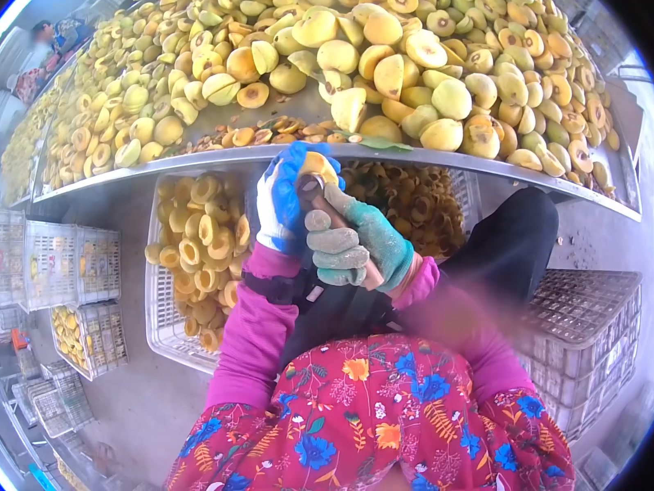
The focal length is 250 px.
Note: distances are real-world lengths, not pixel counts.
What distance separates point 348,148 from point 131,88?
0.588 m

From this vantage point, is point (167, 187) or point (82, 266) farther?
point (82, 266)

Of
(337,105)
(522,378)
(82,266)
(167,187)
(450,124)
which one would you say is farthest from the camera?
(82,266)

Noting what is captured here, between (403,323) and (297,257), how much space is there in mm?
174

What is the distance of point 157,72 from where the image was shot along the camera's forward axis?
410 millimetres

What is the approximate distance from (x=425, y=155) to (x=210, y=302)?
620 mm

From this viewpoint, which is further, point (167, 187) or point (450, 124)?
point (167, 187)

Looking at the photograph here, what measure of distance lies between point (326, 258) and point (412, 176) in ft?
1.490

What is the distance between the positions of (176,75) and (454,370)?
2.261 ft

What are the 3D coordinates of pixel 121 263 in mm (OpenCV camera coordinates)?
(-982, 82, 911)

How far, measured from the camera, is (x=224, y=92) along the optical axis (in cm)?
37.5

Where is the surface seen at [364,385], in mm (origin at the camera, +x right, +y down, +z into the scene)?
(40, 140, 223)

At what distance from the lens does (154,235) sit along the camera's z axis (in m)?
0.582

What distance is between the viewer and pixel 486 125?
291 mm

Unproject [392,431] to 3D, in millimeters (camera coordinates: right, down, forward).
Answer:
(58, 155, 164)

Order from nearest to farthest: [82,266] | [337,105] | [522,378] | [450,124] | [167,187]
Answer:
[522,378], [450,124], [337,105], [167,187], [82,266]

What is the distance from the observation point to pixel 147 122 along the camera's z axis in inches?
15.77

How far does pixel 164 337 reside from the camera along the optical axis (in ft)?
1.991

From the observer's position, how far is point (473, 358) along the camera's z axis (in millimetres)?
252

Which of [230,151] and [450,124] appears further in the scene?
[230,151]

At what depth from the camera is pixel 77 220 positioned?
3.017 ft

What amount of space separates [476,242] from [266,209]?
342 mm

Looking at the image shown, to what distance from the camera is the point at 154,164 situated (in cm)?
38.0
